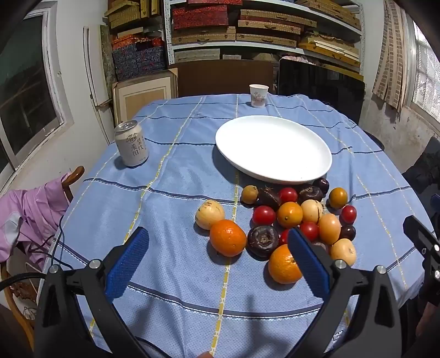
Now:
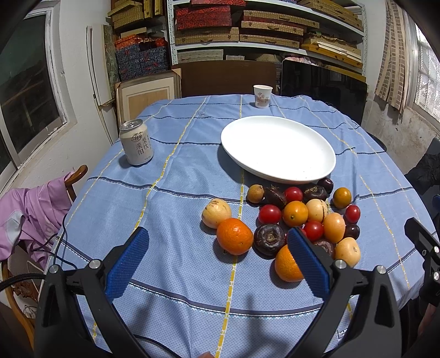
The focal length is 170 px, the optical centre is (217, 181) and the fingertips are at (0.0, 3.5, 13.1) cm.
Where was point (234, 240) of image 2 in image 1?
[227, 241]
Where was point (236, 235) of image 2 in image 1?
[228, 237]
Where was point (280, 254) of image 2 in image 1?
[273, 256]
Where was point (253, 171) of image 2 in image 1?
[248, 171]
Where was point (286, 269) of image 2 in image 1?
[279, 271]
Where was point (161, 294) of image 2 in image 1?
[155, 295]
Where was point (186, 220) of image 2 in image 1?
[180, 221]
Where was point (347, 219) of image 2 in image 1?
[343, 220]
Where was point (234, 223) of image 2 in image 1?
[227, 224]
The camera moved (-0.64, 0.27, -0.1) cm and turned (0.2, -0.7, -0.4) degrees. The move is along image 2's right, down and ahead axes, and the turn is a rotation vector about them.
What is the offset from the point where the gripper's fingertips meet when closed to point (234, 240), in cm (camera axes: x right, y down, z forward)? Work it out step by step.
Match in image 1: (227, 241)
Lens distortion: small
Corrected for the turn = (227, 241) rotated by (-0.2, 0.7, 0.4) degrees = (229, 242)
Disparity in x = 229 − 234 = -5 px, too small to triangulate
Depth ≈ 17.8 cm
Right of the camera ≈ 1.9 cm
Down from the camera ≈ 6.4 cm
Offset = (right, down, depth) − fingertips = (1.9, 6.4, 17.8) − (0.0, 3.5, 13.1) = (1.9, 2.9, 4.7) cm
Would the fingertips close on that exact spot? no
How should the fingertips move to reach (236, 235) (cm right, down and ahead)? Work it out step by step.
Match in image 1: (228, 237)
Lens distortion: small
Corrected for the turn = (228, 237) rotated by (-0.2, 0.7, 0.4) degrees = (230, 238)
Disparity in x = 230 − 236 = -6 px, too small to triangulate
Depth ≈ 17.9 cm
Right of the camera ≈ 2.1 cm
Down from the camera ≈ 5.9 cm
Offset = (right, down, depth) − fingertips = (2.1, 5.9, 17.9) − (0.0, 3.5, 13.1) = (2.1, 2.4, 4.8) cm
Would the fingertips close on that exact spot? no
